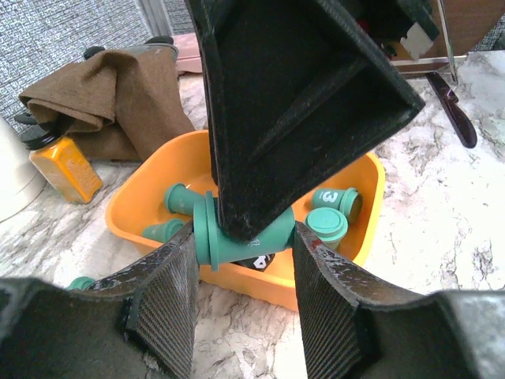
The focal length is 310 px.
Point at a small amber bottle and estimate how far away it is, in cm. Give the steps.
Location: (57, 157)
Opposite edges: (40, 136), (91, 198)
Apparent size = sqrt((91 - 40)^2 + (198 - 136)^2) = 80 px
Real size ≈ 9.9 cm
Depth = focal length * real size / apparent size = 310 * 9.9 / 80 = 38.4 cm
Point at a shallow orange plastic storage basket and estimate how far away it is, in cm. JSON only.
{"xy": [181, 161], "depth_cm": 37.7}
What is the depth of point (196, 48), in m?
0.625
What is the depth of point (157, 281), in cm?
7.9
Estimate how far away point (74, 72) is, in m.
0.349
